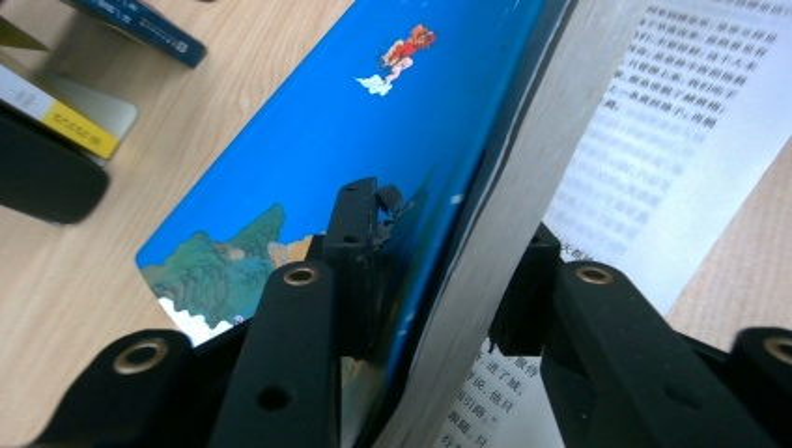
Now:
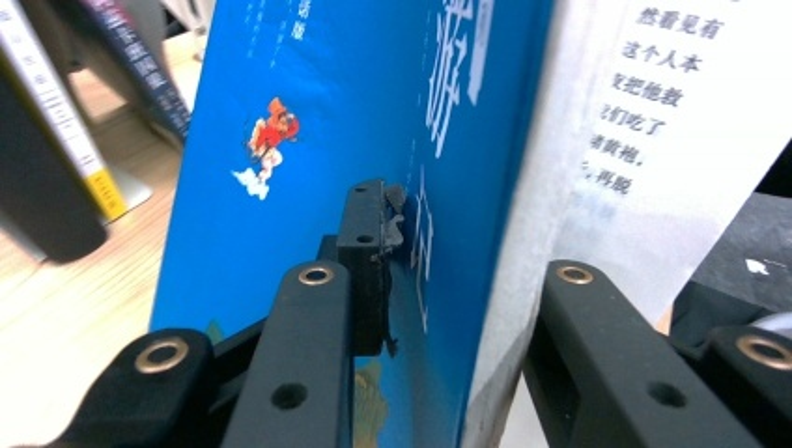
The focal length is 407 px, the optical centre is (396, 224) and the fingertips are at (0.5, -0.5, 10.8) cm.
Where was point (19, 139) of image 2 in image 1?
out of view
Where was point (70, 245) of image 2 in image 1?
[71, 204]
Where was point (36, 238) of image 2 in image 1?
[35, 212]
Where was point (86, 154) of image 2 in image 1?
[21, 90]
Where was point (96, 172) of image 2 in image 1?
[49, 110]
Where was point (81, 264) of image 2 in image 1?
[97, 215]
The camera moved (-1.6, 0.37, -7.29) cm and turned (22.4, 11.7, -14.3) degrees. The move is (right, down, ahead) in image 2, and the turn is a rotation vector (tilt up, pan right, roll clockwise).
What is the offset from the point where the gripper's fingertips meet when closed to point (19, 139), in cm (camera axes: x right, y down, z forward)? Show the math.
Same point in image 1: out of view, so can't triangulate
Estimated depth ~ 20.9 cm
Right of the camera = (x - centre x) * depth / focal length = (19 - 396) * 20.9 / 407 = -19.4 cm
Down from the camera = (y - centre y) * depth / focal length = (139 - 224) * 20.9 / 407 = -4.4 cm
Offset = (right, down, depth) - fingertips = (-19.4, -4.4, 20.9) - (0.5, -0.5, 10.8) = (-19.9, -3.9, 10.1) cm
Between the fingers? no
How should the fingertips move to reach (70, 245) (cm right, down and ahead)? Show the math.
Same point in image 1: (71, 204)
Lens distortion: small
Corrected for the turn = (71, 204) rotated by (-22.4, -11.7, 14.3) degrees = (-104, 266)
Parallax in x = -104 - 70 = -174 px
Pixels from centre = -104 - 396 = -500 px
Depth = (focal length * move right - pixels from centre * move ahead) / parallax = (407 * (-1.6) - (-500) * (-7.29)) / (-174) = (-651.2 - 3645) / (-174) = -4296.2 / (-174) = 24.7 cm
Right of the camera ~ -20.0 cm
Down from the camera ~ 1.3 cm
Offset = (right, down, depth) - fingertips = (-20.0, 1.3, 24.7) - (0.5, -0.5, 10.8) = (-20.5, 1.8, 13.9) cm
Between the fingers? no
